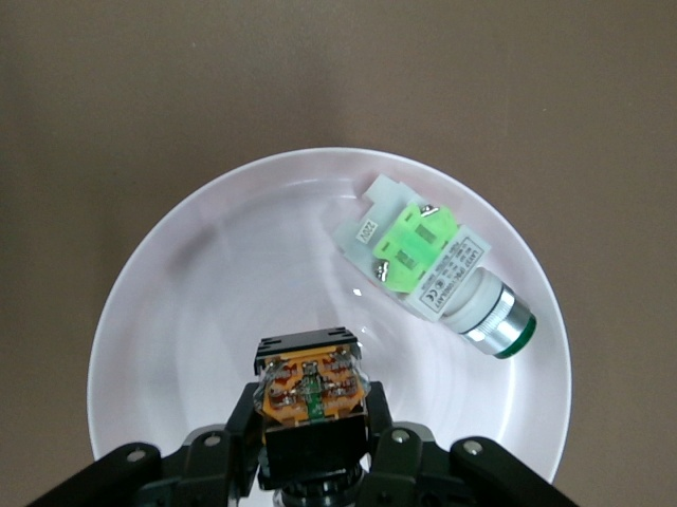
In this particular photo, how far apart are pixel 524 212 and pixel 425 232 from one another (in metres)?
0.064

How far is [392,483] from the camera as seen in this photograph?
0.089 metres

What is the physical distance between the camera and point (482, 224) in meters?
0.164

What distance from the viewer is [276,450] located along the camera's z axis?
128mm

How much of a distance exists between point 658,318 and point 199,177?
217 millimetres

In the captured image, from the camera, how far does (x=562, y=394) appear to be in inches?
6.45

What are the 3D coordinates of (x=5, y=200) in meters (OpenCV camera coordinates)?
(-0.135, -0.022, 0.163)

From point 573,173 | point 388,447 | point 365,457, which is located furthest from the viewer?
point 573,173

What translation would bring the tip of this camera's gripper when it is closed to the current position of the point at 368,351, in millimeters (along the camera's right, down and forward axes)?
(22, -19, 8)

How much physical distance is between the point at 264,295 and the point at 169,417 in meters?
0.062

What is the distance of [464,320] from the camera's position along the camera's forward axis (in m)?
0.152

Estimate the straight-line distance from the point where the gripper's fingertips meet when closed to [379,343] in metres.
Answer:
0.036

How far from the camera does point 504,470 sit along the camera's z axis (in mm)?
99

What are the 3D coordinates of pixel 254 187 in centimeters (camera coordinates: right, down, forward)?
(-3.4, -2.7, 16.1)

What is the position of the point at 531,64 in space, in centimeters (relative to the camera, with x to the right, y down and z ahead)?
(8.7, -8.7, 18.5)

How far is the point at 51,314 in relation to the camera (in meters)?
0.164

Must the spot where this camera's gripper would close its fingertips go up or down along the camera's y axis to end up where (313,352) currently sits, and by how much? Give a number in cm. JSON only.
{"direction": "up", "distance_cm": 2.6}

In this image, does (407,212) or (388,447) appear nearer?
(388,447)

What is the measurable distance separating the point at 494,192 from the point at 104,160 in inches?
6.58

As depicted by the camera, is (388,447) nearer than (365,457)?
Yes

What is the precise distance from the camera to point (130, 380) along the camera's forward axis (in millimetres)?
158

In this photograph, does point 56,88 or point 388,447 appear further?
point 56,88

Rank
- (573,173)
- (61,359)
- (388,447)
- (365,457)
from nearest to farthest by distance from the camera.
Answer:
(388,447) → (365,457) → (61,359) → (573,173)

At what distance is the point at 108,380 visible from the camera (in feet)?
0.505

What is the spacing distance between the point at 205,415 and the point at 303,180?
0.103m

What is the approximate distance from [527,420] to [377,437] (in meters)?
0.088

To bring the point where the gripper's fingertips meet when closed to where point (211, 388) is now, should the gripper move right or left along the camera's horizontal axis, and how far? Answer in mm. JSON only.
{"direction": "left", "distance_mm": 42}
